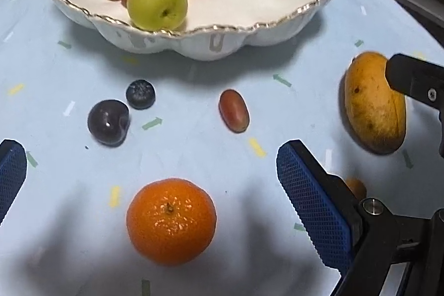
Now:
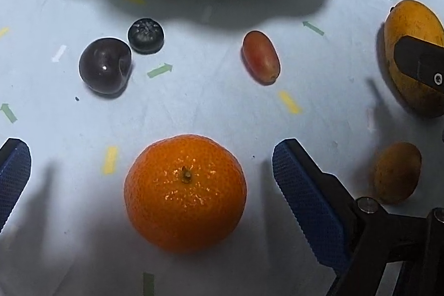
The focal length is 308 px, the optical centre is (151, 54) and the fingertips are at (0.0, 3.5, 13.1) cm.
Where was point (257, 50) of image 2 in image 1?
[231, 106]
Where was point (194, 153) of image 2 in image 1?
[176, 192]
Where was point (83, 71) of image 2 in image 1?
[90, 126]
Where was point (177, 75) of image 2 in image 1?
[166, 128]
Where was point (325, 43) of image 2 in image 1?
[291, 94]
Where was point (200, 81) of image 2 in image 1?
[184, 132]
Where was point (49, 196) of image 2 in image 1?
[67, 225]
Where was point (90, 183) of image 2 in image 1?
[100, 214]
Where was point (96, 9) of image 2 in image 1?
[98, 68]
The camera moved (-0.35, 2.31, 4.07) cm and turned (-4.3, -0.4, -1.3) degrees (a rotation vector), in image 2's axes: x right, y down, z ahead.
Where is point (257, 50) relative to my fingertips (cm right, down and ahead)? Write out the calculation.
Same point in image 1: (231, 106)
Lens distortion: too large to triangulate
Estimated depth ≈ 15.7 cm
Right of the camera ≈ 5.7 cm
Down from the camera ≈ -0.2 cm
From the fingertips = (right, down, depth) - fingertips = (5.7, -0.2, 15.7) - (0.0, 3.5, 13.1) = (5.7, -3.7, 2.6) cm
Would closing now pinch that exact spot? no
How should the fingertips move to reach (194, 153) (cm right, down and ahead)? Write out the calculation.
Same point in image 1: (176, 192)
Lens distortion: large, but it has little effect on this depth
With the camera's turn undone = (176, 192) rotated by (4.3, 0.4, 1.3) degrees = (175, 166)
Parallax in x = 175 - 194 = -19 px
Pixels from centre = 175 - 151 = 24 px
Depth = (focal length · move right - pixels from centre · move ahead) / parallax = (308 · (-0.35) - 24 · 4.07) / (-19) = (-107.8 - 97.68) / (-19) = -205.48 / (-19) = 10.8 cm
Right of the camera ≈ 1.6 cm
Down from the camera ≈ 3.6 cm
From the fingertips = (right, down, depth) - fingertips = (1.6, 3.6, 10.8) - (0.0, 3.5, 13.1) = (1.6, 0.1, -2.3) cm
Would closing now pinch that exact spot? yes
